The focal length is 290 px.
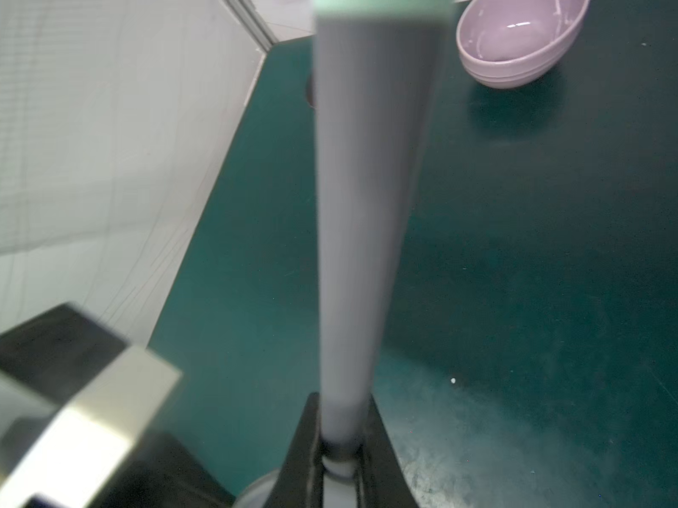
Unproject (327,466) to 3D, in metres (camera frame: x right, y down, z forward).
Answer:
(-0.003, 0.056, 0.082)

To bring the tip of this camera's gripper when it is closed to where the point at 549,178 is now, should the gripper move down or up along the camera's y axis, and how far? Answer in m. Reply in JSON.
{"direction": "up", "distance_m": 0.121}

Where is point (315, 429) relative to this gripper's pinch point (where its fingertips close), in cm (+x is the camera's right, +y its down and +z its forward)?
(-0.6, -0.2, -1.4)

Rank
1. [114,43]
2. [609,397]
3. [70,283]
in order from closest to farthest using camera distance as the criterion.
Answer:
[609,397] → [114,43] → [70,283]

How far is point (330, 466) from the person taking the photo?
0.08 meters

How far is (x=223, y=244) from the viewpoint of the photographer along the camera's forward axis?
50.6 centimetres

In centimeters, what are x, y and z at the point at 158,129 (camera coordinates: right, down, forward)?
(-30.8, -20.0, 47.9)

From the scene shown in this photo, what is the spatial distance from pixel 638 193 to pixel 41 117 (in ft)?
2.27

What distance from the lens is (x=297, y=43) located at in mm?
590

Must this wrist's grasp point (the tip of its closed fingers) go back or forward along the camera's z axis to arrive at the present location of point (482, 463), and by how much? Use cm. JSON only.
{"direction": "forward", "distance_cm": 15.8}

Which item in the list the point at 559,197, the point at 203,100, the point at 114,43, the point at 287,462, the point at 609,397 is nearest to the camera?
the point at 287,462

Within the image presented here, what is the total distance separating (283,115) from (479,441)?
1.777ft

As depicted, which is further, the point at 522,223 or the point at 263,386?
the point at 263,386

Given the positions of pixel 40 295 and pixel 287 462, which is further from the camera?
pixel 40 295

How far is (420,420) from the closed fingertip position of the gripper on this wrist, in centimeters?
23.0

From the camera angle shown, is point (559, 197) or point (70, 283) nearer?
point (559, 197)

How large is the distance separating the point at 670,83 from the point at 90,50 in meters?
0.69

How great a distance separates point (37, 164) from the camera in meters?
0.38

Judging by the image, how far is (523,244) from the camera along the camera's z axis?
0.29 metres

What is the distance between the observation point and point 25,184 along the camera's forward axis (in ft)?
1.24

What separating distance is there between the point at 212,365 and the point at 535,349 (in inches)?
16.29

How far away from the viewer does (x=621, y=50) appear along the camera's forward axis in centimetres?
29.9

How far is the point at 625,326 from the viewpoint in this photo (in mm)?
238

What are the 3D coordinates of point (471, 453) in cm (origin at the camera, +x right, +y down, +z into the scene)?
(11.9, 16.6, 26.0)

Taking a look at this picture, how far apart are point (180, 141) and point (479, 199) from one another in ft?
1.65

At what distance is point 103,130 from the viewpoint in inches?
16.70

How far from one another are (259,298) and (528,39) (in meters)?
0.45
